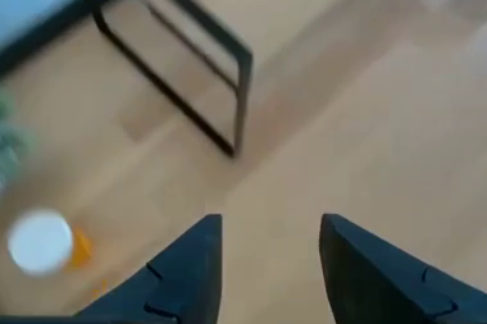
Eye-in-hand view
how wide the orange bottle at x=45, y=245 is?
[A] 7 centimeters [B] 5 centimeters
B
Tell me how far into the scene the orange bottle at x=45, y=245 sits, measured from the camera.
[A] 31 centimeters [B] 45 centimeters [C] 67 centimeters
A
